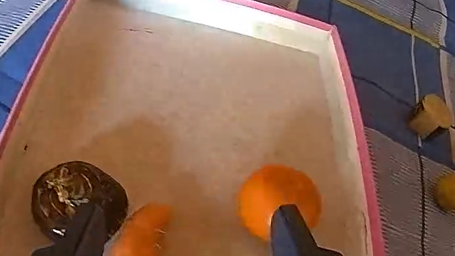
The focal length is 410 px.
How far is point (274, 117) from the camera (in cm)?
25.8
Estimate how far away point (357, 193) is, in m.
0.211
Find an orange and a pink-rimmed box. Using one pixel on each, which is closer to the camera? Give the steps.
Orange: pixel (275, 186), depth ≈ 18.3 cm
Pink-rimmed box: pixel (168, 84), depth ≈ 25.7 cm
Depths: 18.3 < 25.7
Closer to the camera: orange
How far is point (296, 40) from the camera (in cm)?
29.8
